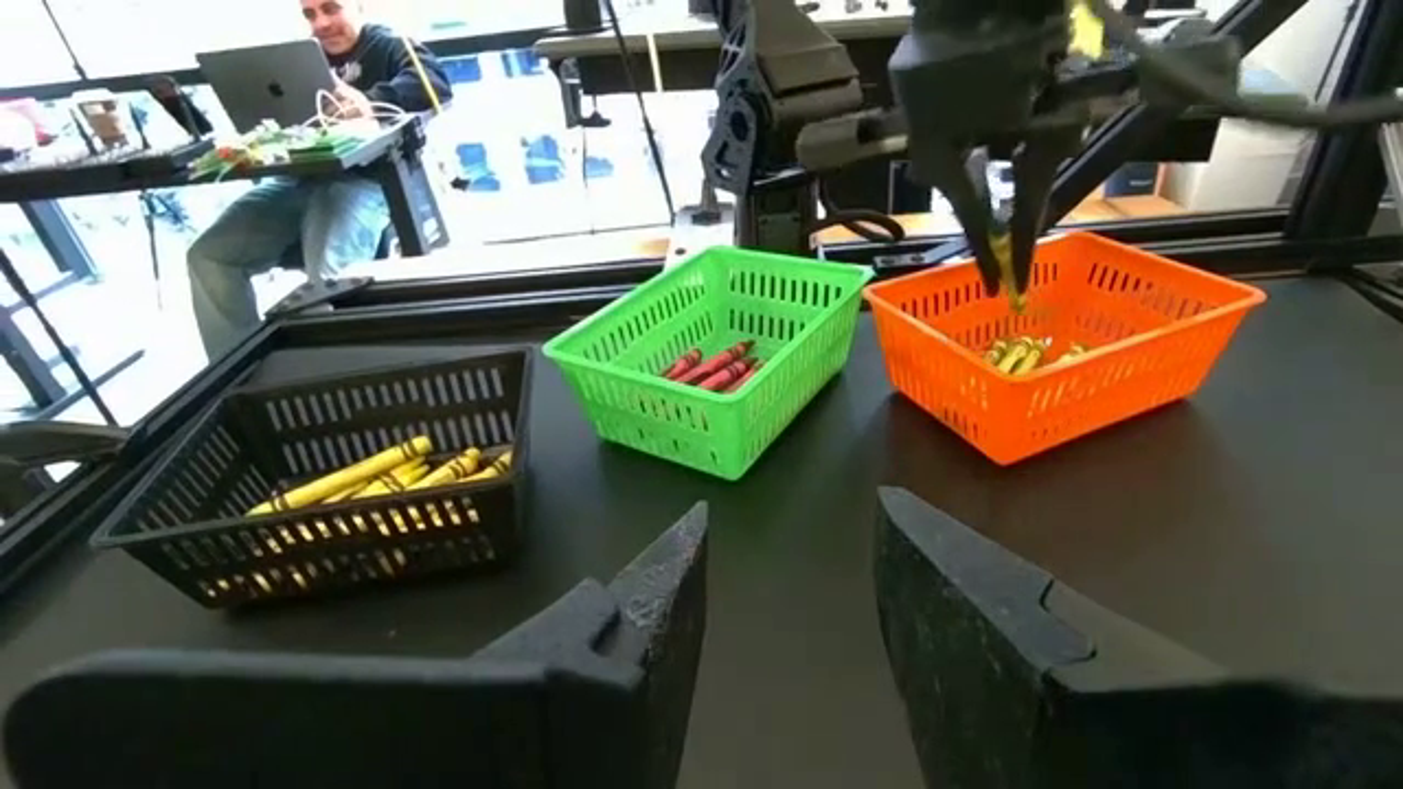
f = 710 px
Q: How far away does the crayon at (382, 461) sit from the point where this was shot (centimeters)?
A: 34.5
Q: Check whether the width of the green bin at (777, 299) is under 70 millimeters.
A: No
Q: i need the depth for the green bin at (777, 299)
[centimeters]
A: 42.5
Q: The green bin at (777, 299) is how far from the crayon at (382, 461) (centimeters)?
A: 23.4
